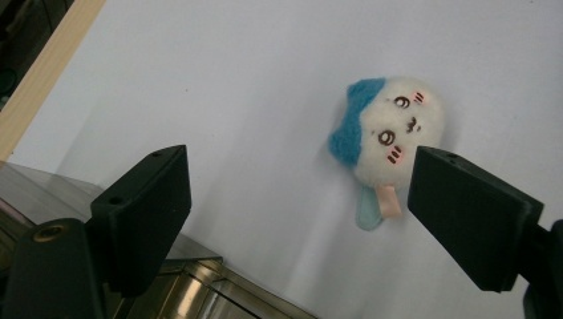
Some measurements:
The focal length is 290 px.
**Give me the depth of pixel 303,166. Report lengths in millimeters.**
roughly 189 millimeters

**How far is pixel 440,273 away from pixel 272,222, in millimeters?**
roughly 97 millimeters

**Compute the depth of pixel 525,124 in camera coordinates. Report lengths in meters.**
roughly 0.161 meters

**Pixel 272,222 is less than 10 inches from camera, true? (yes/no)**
yes

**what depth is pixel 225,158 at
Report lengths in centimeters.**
roughly 20.6 centimeters

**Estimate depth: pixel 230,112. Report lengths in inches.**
roughly 8.5 inches

